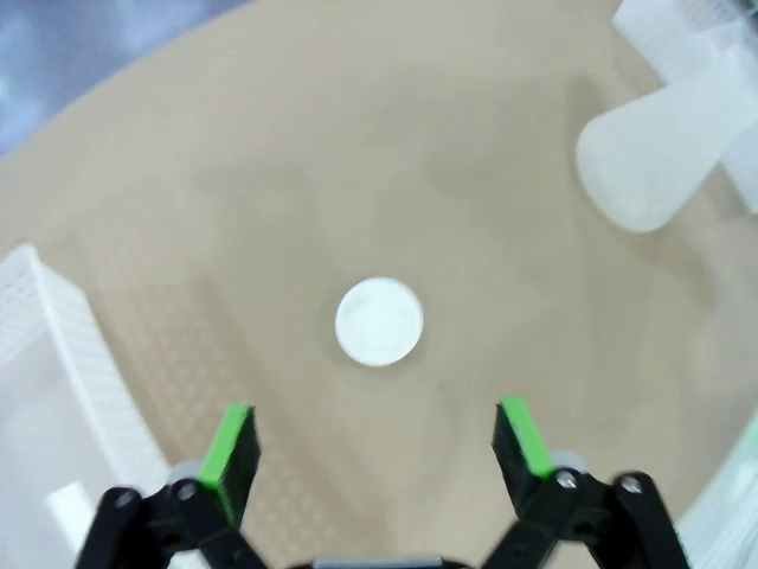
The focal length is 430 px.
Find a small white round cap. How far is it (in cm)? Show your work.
Pixel: (379, 321)
Endpoints: (379, 277), (379, 366)
Size in pixels = 366 − 277 = 89 px
Actual size ≈ 5.6 cm
Depth = focal length × actual size / size in pixels = 430 × 5.6 / 89 = 27.1 cm
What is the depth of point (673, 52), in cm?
32.0
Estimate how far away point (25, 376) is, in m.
0.230
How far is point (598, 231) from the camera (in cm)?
30.6
